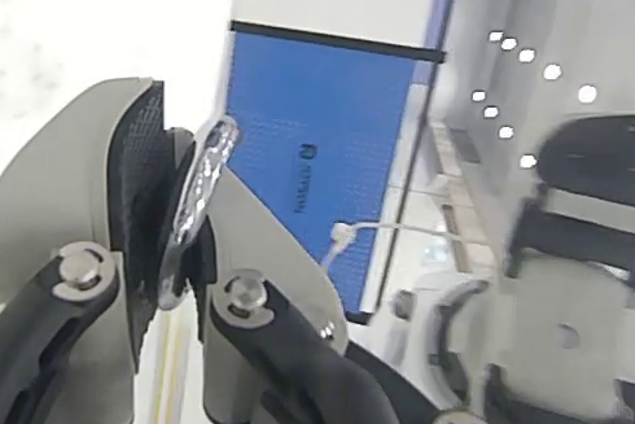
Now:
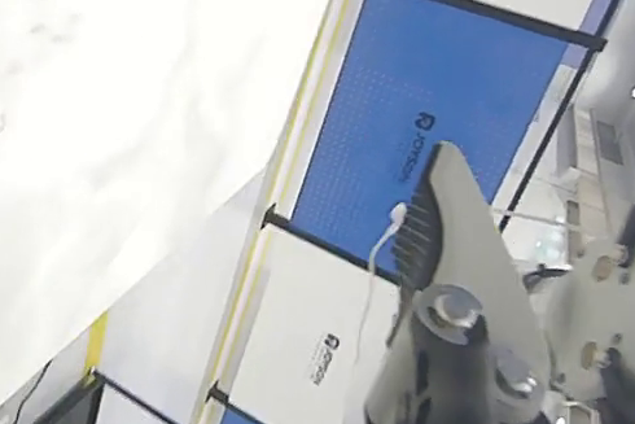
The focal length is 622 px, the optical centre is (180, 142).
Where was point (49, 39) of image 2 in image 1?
[43, 87]
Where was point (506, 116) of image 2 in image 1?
[377, 134]
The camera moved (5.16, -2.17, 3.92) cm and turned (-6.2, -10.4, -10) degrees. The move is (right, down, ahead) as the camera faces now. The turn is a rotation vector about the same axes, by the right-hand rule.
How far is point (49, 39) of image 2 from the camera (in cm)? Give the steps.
Match in image 1: (43, 87)
Lens distortion: small
With the camera's turn undone = (43, 87) rotated by (6.2, 10.4, 10) degrees = (174, 7)
Shift in x = 174 − 49 = 125 px
Pixels from centre = 174 − 180 = -6 px
Depth = (focal length × move right − pixels from centre × move ahead) / shift = (622 × 5.16 − (-6) × 3.92) / 125 = (3209.52 − (-23.52)) / 125 = 3233.04 / 125 = 25.9 cm
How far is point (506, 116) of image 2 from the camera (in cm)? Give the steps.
Match in image 1: (377, 134)
Lens distortion: small
With the camera's turn undone = (377, 134) rotated by (6.2, 10.4, 10) degrees = (515, 111)
Shift in x = 515 − 506 = 9 px, too small to triangulate
Depth by eye ≈ 301.6 cm
